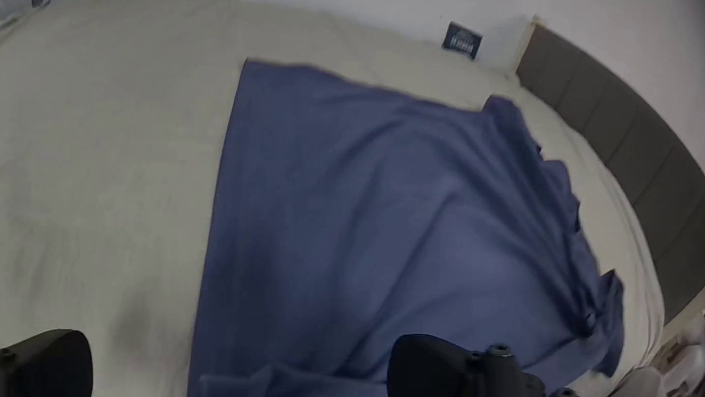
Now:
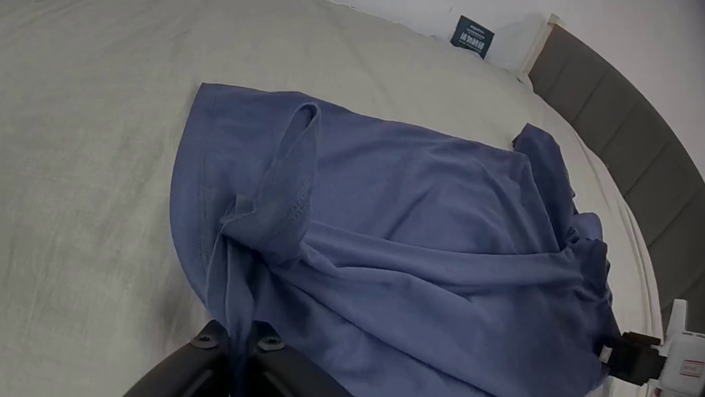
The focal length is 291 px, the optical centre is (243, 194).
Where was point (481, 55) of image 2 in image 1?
[471, 56]
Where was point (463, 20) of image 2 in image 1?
[452, 26]
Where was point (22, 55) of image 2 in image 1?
[97, 41]
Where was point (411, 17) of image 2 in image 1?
[406, 26]
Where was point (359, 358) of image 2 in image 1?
[360, 191]
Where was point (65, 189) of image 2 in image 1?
[166, 108]
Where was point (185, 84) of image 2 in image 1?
[235, 61]
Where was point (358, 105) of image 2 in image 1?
[353, 78]
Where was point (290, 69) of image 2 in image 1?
[304, 57]
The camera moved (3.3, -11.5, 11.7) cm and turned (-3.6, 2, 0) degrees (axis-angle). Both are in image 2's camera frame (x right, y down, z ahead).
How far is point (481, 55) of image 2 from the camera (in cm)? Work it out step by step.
Same point in image 1: (471, 56)
Lens distortion: too large to triangulate
Depth ≈ 79.1 cm
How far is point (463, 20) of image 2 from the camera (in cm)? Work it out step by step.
Same point in image 1: (452, 26)
Lens distortion: too large to triangulate
Depth ≈ 72.7 cm
